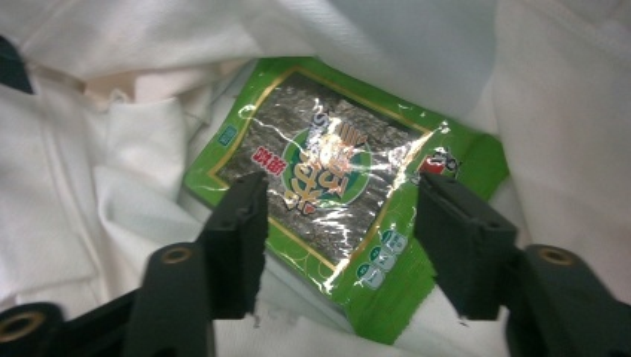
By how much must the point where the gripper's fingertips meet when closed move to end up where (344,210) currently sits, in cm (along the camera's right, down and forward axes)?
(0.6, 0.7, 4.9)

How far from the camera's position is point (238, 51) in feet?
0.590

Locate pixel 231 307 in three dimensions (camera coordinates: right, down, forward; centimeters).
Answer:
(-1.9, 2.9, 7.3)

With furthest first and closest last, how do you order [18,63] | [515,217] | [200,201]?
[200,201]
[515,217]
[18,63]

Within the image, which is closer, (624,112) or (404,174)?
(624,112)

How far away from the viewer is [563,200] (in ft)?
0.427

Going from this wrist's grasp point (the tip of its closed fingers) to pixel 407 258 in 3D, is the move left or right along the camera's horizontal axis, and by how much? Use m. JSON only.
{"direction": "right", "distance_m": 0.034}

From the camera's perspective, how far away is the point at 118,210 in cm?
15.7

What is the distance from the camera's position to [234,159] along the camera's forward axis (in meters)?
0.183

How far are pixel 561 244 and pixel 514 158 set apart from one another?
1.64 inches

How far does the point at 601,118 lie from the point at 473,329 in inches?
3.99

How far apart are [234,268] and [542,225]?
13.7 cm

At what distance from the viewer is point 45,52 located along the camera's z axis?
17.4 cm

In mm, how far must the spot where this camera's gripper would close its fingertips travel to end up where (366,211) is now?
49

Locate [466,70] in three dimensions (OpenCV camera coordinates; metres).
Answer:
(0.072, -0.052, 0.152)

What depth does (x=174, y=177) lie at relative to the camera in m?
0.181

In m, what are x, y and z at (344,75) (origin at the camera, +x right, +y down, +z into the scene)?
(0.017, -0.059, 0.184)

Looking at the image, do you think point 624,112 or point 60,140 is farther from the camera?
point 60,140

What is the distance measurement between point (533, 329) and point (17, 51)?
0.195 meters

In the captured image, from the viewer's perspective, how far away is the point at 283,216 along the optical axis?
167 mm

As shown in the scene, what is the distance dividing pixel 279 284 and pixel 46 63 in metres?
0.177

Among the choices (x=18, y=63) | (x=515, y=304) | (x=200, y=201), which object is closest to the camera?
(x=515, y=304)

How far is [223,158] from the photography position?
18.4 centimetres

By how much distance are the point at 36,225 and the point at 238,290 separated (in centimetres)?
11.6

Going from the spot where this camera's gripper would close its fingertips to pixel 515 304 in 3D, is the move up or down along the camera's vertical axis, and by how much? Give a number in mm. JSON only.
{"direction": "down", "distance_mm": 18}

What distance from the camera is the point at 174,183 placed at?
18.0 cm

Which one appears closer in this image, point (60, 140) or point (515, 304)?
point (515, 304)
